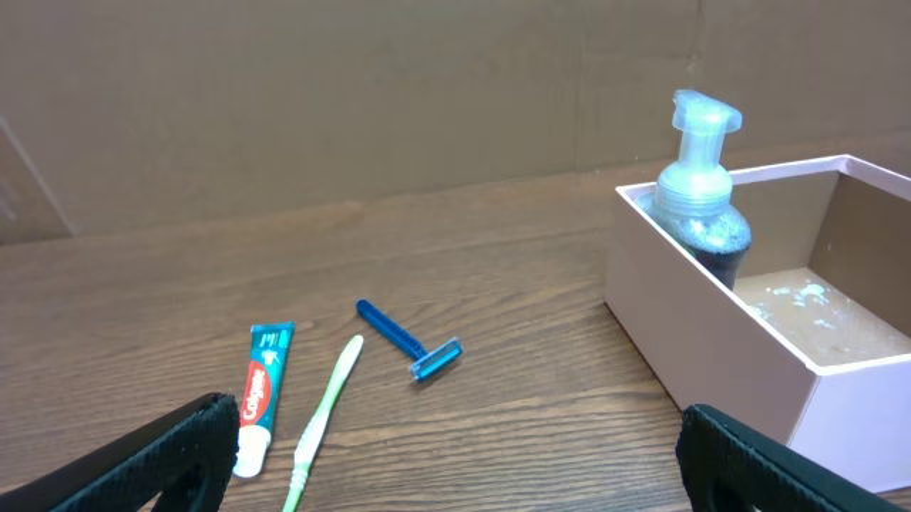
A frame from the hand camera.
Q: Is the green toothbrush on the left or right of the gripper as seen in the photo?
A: left
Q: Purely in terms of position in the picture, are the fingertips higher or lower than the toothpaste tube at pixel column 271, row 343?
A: lower
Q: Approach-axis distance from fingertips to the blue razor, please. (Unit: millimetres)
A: 189
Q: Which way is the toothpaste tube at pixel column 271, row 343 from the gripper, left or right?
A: left
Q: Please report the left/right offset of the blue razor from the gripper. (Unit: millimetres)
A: left by 17
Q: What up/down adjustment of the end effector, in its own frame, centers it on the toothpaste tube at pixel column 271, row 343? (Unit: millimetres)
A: down by 146
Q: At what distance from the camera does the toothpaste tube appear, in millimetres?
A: 359
